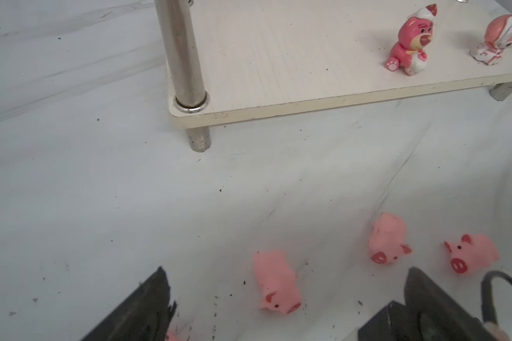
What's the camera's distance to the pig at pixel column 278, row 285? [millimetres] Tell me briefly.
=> About 197 millimeters from the camera.
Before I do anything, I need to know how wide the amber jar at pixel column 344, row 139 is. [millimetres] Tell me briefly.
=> This photo doesn't show any amber jar.
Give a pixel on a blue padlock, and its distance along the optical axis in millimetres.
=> The camera can't see the blue padlock from here.
